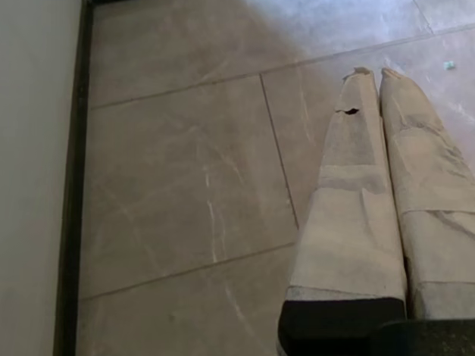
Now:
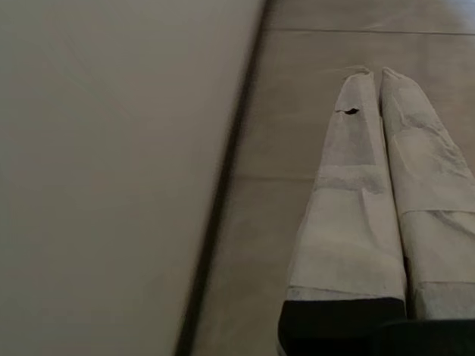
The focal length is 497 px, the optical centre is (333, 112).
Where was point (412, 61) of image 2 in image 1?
[256, 106]
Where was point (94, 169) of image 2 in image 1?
out of view
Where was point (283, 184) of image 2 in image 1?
[142, 290]
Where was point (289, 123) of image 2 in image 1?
[135, 214]
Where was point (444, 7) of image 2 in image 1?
[277, 38]
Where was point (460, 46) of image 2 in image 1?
[302, 76]
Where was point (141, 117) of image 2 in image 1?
out of view
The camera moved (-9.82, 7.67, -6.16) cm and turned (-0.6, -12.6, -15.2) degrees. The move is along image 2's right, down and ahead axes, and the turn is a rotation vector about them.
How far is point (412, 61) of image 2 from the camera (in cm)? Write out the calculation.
In image 1: (256, 106)
Lens distortion: small
With the camera's turn undone = (256, 106) rotated by (0.6, 12.6, 15.2) degrees = (370, 95)
Shift in x = 370 - 412 = -42 px
Pixels from centre = 370 - 333 = 37 px
Depth = (focal length · move right - pixels from centre · move ahead) / shift = (497 · (-9.82) - 37 · (-6.16)) / (-42) = (-4880.54 - (-227.92)) / (-42) = -4652.62 / (-42) = 110.8 cm
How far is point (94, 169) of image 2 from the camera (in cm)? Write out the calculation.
In image 1: out of view, so can't triangulate
Depth ≈ 47.9 cm
